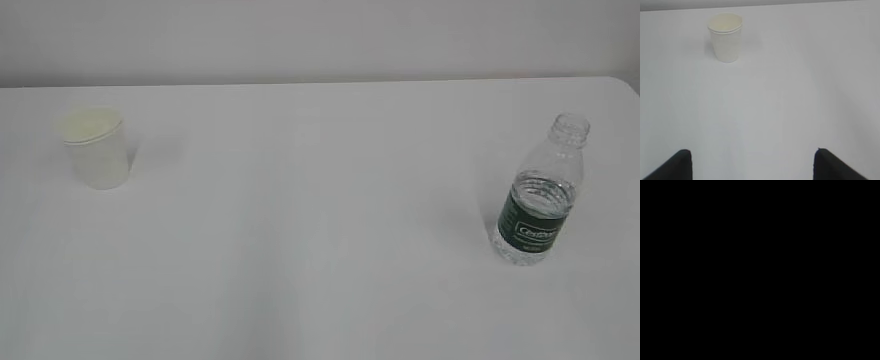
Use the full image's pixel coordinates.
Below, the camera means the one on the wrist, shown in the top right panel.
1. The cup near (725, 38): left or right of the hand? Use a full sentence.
The side of the gripper that the cup near (725, 38) is on is the left.
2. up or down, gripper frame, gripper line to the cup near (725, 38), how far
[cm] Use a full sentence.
Relative to where the jaws point in the wrist view, the cup near (725, 38) is 3.4 cm up.
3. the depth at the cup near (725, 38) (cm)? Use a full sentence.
From the lens, the cup near (725, 38) is about 46.8 cm away.
